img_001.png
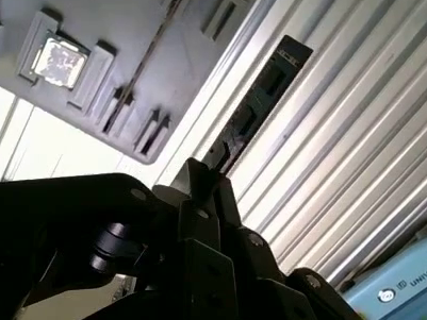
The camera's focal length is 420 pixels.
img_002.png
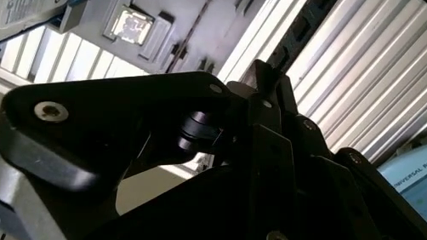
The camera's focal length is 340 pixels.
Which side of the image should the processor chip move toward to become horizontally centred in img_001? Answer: right
